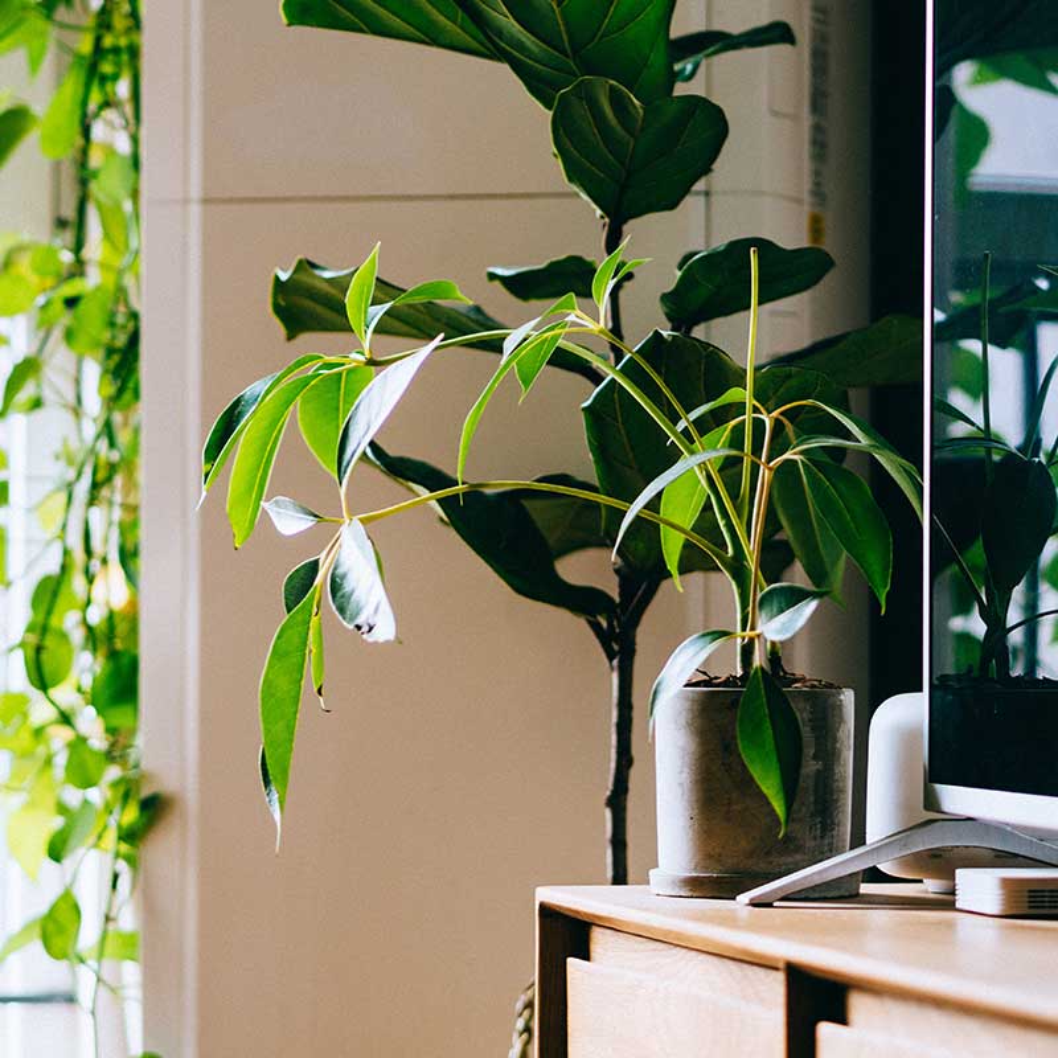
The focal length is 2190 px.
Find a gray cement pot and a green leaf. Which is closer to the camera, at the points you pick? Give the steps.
Gray cement pot: pixel (733, 804), depth ≈ 151.3 cm
Green leaf: pixel (499, 537), depth ≈ 177.3 cm
Comparison: 151.3 < 177.3
Closer to the camera: gray cement pot
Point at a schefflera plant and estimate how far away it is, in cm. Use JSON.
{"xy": [684, 508], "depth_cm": 161.8}
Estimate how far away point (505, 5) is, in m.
1.690
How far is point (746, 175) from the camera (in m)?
2.079
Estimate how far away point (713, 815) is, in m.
1.516
